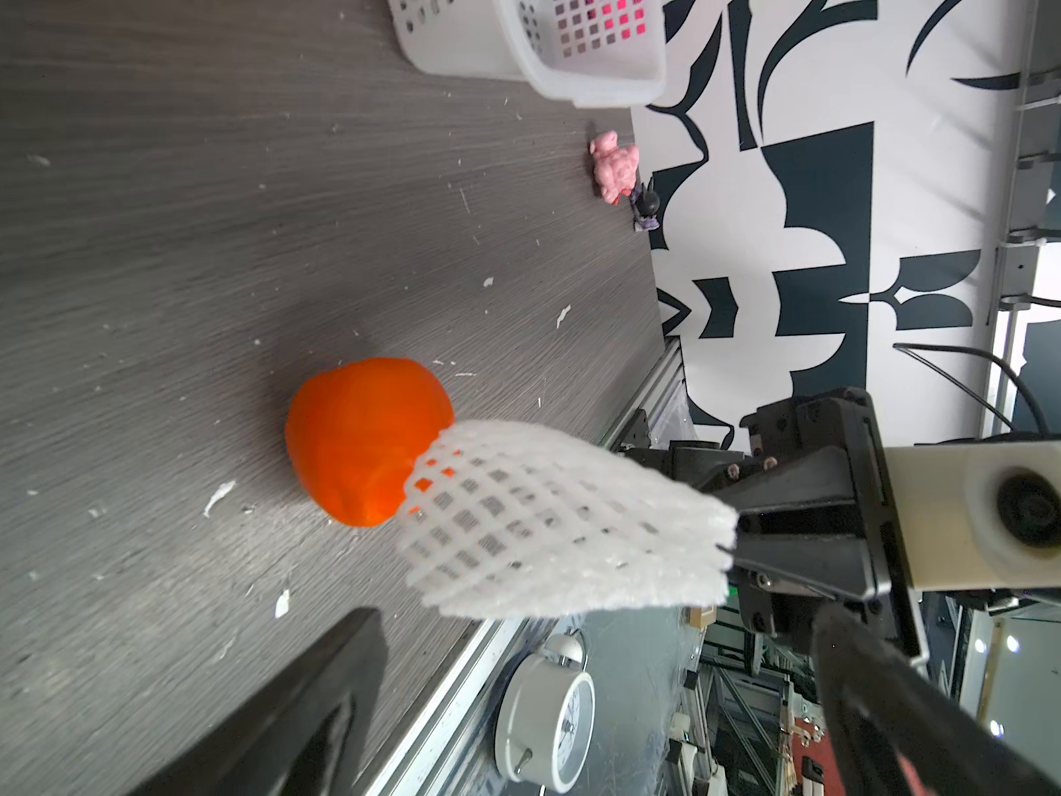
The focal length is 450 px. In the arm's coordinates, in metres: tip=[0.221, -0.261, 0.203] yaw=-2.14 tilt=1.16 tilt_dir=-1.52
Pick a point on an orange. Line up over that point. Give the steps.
Orange: at (359, 441)
Going straight down, the gripper lands at: (536, 622)
Offset right in the image ≈ 0.036 m (measured parallel to the ground, though from here the point appears left of the landing spot)
Offset up in the image ≈ 0.036 m
Image right, in the arm's axes = (cos(yaw), sin(yaw)) = (cos(-2.14), sin(-2.14)) = (-0.539, -0.842)
Image up, in the arm's axes = (-sin(yaw), cos(yaw)) = (0.842, -0.539)
Move = offset right × image right + offset up × image up = 0.036 × (-0.539, -0.842) + 0.036 × (0.842, -0.539) = (0.011, -0.050) m
New position = tip + move = (0.221, -0.261) + (0.011, -0.050) = (0.232, -0.311) m
Length of the move = √(0.011² + (-0.050)²) = 0.051 m
Lined up to begin with (within 0.02 m)? 0.051 ≥ 0.02, so no
